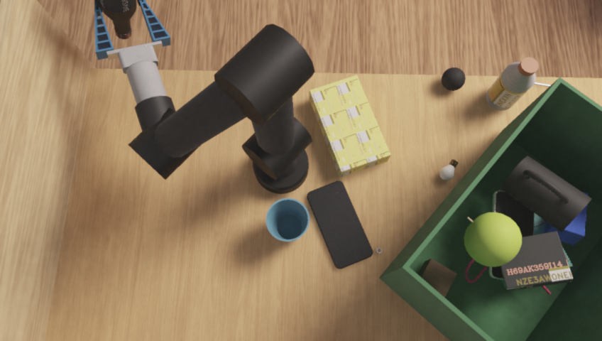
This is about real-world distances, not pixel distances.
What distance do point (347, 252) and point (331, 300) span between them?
89 millimetres

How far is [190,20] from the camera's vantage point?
5.973ft

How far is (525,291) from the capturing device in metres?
0.835

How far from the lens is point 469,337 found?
0.671 m

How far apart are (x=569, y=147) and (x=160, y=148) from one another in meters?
0.680

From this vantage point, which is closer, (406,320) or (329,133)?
(406,320)

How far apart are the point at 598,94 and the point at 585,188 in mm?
214

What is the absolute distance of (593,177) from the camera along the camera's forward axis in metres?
0.826

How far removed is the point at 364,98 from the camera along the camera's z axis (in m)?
0.903

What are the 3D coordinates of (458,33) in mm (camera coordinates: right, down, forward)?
(595, -517, 1788)

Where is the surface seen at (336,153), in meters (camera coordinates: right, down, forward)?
(0.065, -0.031, 0.872)

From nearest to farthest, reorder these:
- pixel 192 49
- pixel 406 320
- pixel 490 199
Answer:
pixel 406 320, pixel 490 199, pixel 192 49

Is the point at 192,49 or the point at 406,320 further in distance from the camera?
the point at 192,49

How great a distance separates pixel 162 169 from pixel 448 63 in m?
1.335

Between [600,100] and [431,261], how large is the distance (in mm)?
494

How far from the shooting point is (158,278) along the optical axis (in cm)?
85.3

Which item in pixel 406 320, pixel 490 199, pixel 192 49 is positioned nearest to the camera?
pixel 406 320

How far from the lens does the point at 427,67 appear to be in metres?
1.750

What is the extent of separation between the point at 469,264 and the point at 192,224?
494 mm

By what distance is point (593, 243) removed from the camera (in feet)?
2.812

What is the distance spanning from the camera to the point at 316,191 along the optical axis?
2.908 feet

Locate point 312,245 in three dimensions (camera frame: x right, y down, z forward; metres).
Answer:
(0.021, 0.137, 0.866)
